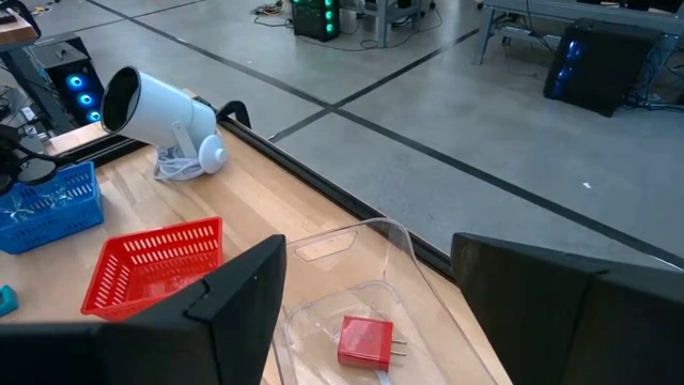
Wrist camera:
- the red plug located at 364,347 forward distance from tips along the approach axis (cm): 19.0
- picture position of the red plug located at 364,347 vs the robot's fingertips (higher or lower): lower
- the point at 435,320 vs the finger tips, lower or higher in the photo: lower
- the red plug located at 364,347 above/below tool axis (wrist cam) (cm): 22.9 down
